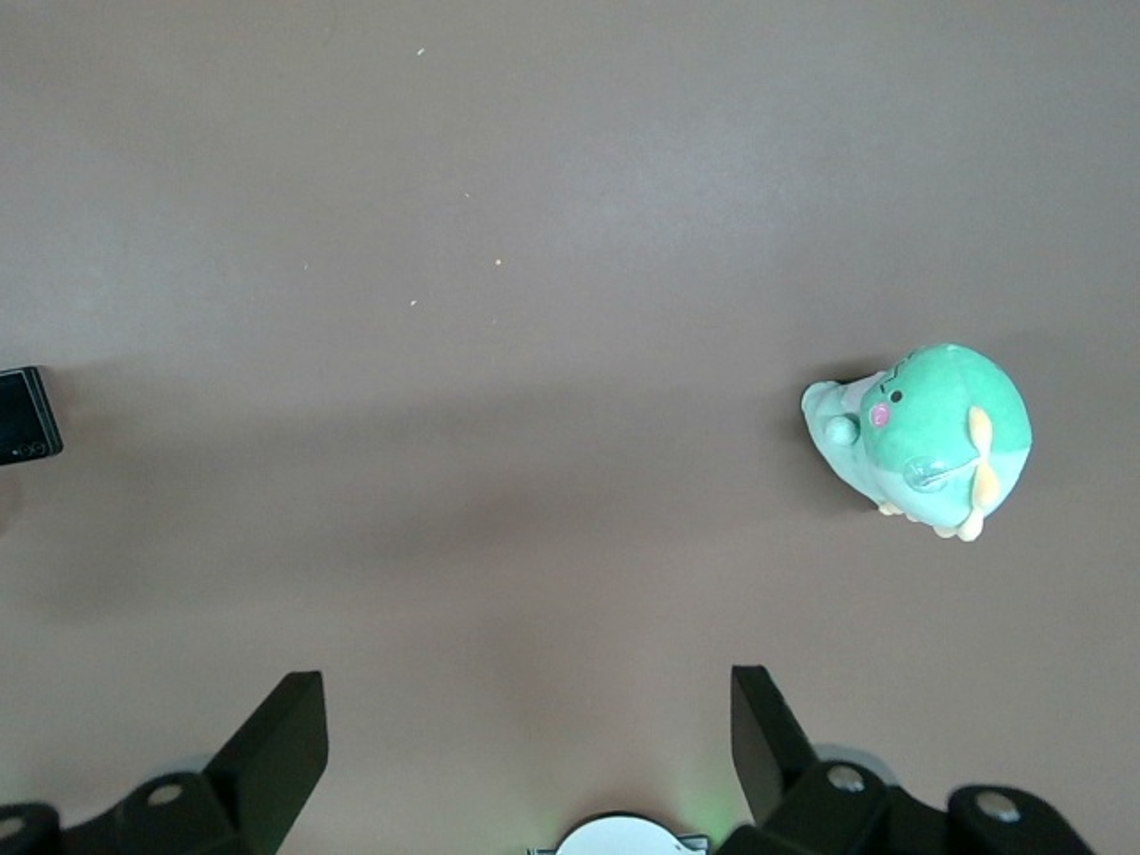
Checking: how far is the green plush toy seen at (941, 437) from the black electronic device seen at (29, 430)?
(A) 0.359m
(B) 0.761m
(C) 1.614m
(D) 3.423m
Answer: B
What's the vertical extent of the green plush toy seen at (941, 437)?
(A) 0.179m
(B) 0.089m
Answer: A
